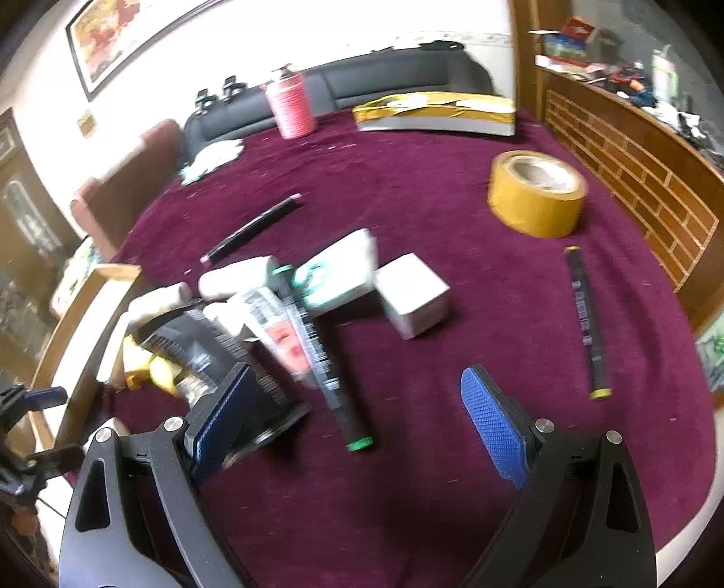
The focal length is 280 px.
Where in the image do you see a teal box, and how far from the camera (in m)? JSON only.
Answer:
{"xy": [340, 271], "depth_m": 0.206}

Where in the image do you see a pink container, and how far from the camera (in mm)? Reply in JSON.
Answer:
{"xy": [290, 106], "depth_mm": 486}

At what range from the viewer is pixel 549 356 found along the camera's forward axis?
0.553 feet

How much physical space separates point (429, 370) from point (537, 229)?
0.184m

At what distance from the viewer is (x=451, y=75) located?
1096 millimetres

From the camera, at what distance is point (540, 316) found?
19.0 centimetres

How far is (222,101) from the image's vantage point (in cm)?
124.0

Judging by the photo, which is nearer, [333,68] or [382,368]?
[382,368]

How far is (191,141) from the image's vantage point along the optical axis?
1.308 meters

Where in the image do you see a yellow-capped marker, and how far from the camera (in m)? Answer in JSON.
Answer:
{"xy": [586, 321], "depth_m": 0.169}

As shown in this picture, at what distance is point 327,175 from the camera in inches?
15.35

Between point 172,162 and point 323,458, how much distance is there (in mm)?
1999

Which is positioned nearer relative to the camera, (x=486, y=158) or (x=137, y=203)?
(x=486, y=158)

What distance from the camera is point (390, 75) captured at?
3.715 ft

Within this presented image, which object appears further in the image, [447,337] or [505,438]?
[447,337]

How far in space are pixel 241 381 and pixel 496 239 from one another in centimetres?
25.3

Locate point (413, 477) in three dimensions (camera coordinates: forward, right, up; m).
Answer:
(0.142, 0.033, -0.111)

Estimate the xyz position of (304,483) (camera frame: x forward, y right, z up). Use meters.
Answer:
(0.151, -0.036, -0.122)

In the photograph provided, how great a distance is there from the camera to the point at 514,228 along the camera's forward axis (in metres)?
0.254

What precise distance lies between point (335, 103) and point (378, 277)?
1.474 meters

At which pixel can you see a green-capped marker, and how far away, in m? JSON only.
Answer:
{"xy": [317, 348], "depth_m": 0.183}

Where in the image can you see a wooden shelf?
(634, 172)

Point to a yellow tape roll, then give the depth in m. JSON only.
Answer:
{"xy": [536, 192], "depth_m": 0.209}
